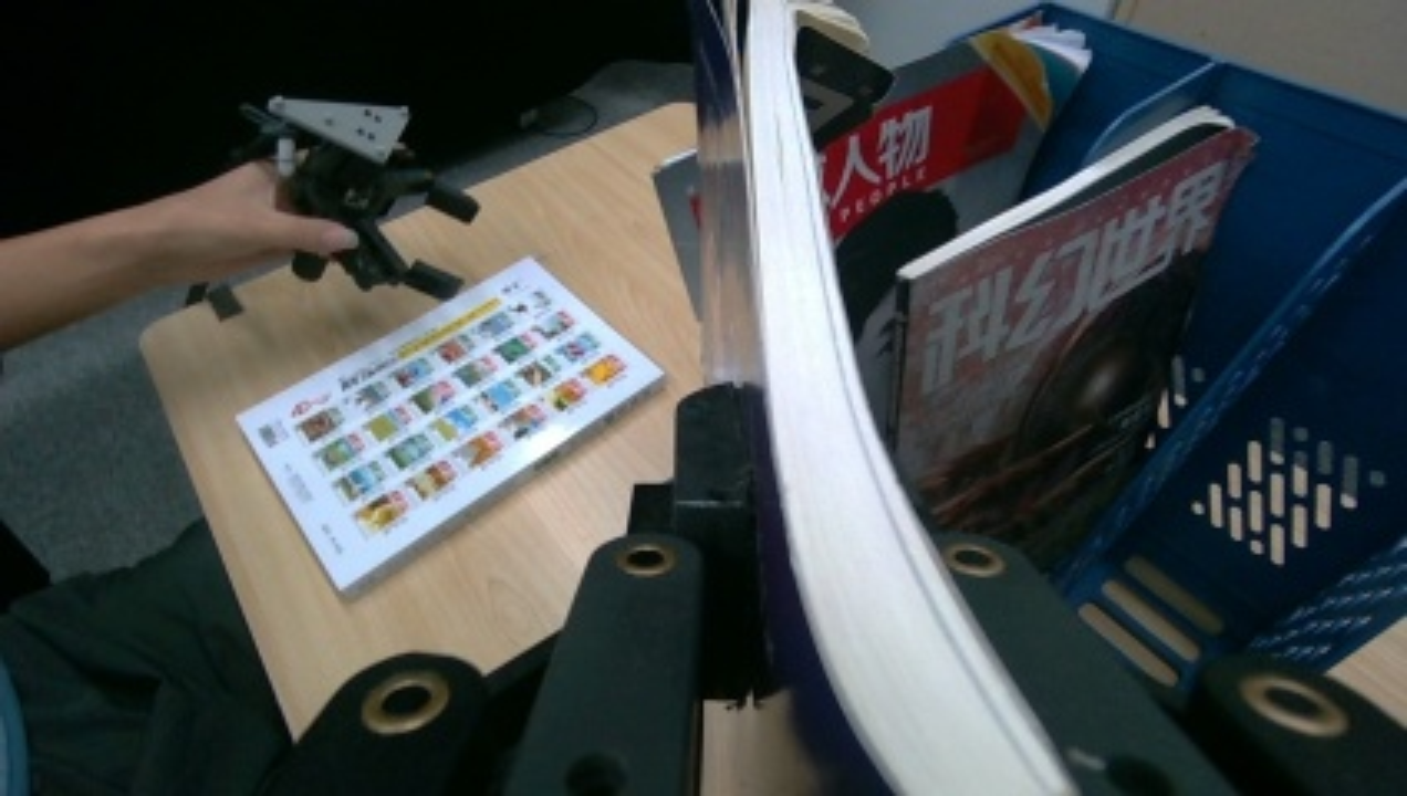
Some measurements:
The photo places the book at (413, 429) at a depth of 51 centimetres.
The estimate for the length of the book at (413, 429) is 25 centimetres.
